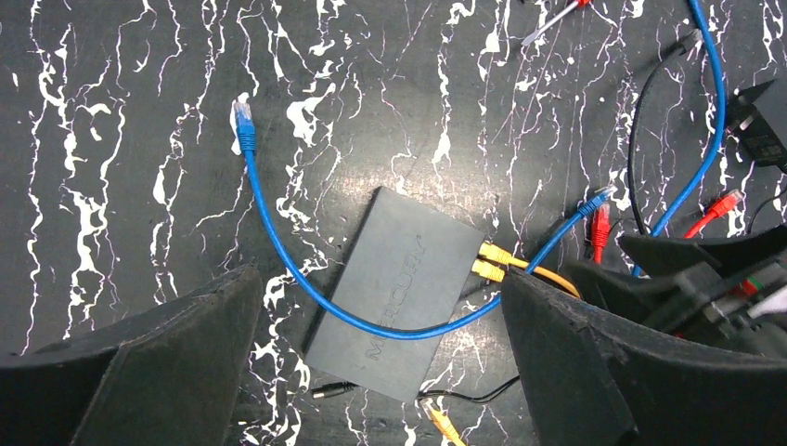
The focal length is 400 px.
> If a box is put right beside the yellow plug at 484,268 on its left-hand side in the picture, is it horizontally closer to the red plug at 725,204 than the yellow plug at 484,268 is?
no
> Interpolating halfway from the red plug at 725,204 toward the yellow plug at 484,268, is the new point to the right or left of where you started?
left
